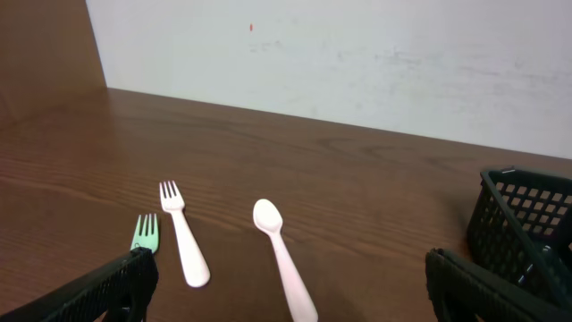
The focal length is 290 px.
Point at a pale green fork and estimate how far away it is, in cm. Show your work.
Position in the image: (146, 237)
Edge pixels: (135, 230), (158, 234)
Apparent size = sqrt((158 - 135)^2 + (234 - 230)^2) = 23 px
True size: about 2.6 cm
Distance = focal length * true size / apparent size = 290 * 2.6 / 23 = 32.8 cm
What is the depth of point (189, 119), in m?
0.568
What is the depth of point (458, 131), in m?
0.576
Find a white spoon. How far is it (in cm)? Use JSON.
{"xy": [266, 215], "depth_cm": 34.4}
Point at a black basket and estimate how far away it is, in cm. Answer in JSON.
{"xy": [519, 232], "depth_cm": 23.4}
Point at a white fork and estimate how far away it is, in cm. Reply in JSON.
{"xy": [195, 268], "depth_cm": 27.8}
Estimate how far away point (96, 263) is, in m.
0.279
